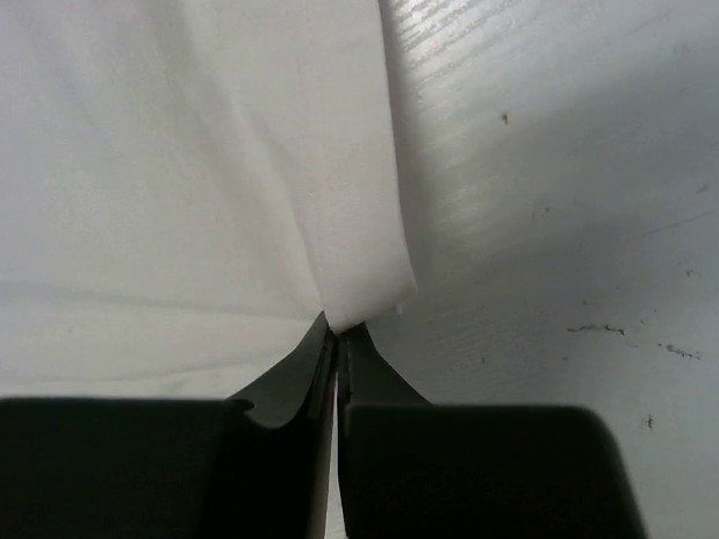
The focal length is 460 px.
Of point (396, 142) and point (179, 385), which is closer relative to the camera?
point (396, 142)

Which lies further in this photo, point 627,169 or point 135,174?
point 135,174

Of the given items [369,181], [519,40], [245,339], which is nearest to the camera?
[519,40]

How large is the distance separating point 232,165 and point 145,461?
0.12 meters

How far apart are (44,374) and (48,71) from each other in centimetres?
12.2

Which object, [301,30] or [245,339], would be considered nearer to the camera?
[301,30]

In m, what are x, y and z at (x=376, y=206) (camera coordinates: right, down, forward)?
(0.005, -0.019, 0.134)

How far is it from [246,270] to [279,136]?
1.78 inches

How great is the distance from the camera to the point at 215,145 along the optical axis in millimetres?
138

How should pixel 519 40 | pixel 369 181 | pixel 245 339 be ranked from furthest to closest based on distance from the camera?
1. pixel 245 339
2. pixel 369 181
3. pixel 519 40

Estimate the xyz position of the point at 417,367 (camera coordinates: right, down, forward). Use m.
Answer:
(0.019, 0.032, 0.149)

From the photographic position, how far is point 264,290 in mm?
153

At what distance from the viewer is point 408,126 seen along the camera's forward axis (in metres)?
0.12

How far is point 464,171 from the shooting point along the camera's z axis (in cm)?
12.5

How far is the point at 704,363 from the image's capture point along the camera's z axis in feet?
0.42

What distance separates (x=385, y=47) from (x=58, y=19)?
0.328 feet

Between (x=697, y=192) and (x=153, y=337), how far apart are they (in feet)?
0.58

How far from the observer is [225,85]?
13.1cm

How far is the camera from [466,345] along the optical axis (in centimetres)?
14.2

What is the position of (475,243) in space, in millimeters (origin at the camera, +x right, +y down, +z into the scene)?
(33, -7, 131)

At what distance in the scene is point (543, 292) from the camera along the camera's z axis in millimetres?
131

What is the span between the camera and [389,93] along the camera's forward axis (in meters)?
0.12
